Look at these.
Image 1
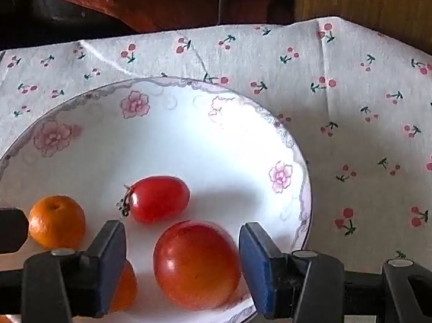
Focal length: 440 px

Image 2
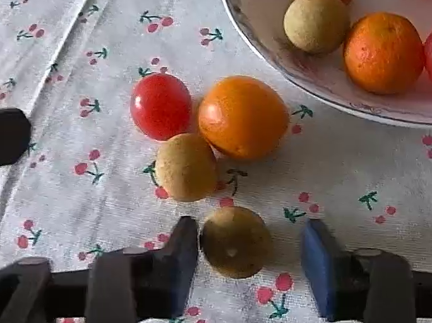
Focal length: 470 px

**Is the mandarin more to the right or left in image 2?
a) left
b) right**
b

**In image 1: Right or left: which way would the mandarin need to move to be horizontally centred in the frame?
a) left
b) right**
b

